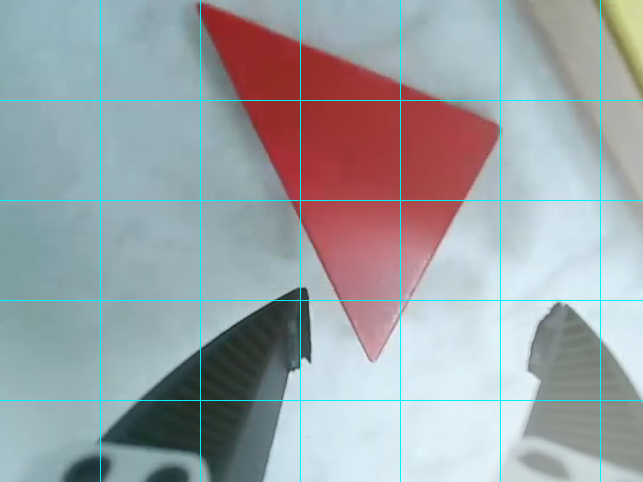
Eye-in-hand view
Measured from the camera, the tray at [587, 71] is 11 centimeters away.
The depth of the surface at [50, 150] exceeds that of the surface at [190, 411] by 3 centimeters.
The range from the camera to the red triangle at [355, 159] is 12 centimeters.
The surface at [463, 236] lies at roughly 13 centimeters from the camera.
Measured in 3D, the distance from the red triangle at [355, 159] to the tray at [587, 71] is 5 centimeters.
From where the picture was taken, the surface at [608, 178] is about 12 centimeters away.
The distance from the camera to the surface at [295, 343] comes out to 12 centimeters.
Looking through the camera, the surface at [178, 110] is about 12 centimeters away.
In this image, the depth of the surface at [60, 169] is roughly 13 centimeters.
